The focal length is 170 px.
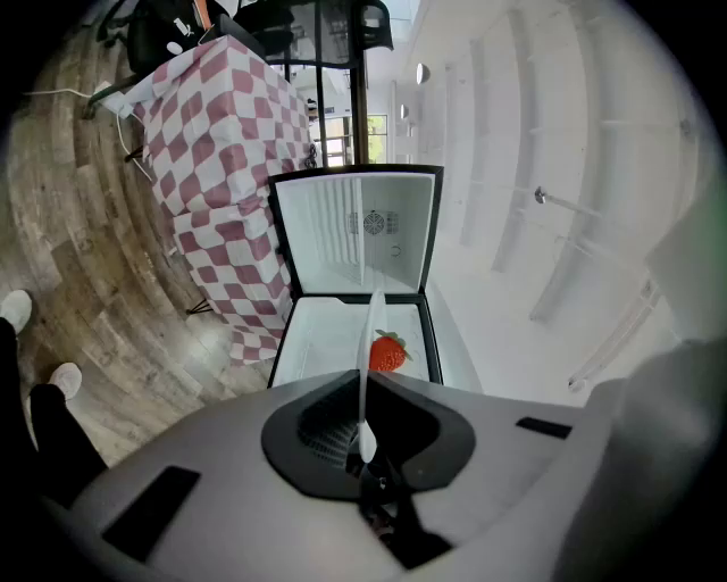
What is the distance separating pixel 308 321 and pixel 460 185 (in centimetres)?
339.2

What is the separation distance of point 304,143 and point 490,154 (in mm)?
3122

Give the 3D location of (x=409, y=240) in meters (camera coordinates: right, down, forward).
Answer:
(0.177, -0.185, 0.631)

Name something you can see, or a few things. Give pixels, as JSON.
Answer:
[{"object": "strawberry", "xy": [386, 352]}, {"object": "plate", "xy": [370, 329]}]

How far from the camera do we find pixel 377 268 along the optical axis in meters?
0.695

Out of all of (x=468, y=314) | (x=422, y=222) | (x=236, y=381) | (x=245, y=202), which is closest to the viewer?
(x=245, y=202)

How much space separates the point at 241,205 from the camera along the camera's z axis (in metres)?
0.334

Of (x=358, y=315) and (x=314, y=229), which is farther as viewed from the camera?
(x=314, y=229)

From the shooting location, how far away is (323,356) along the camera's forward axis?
44.5 centimetres

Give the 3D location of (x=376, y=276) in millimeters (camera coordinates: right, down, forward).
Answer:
(51, -46, 651)

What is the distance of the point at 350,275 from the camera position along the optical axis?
668 millimetres

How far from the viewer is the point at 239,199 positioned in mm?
325

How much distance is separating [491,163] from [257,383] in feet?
13.907

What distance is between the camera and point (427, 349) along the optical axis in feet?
1.423

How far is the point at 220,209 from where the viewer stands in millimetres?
326

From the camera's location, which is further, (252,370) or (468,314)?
(468,314)

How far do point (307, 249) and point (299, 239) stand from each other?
0.247 ft

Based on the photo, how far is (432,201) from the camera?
0.402 m
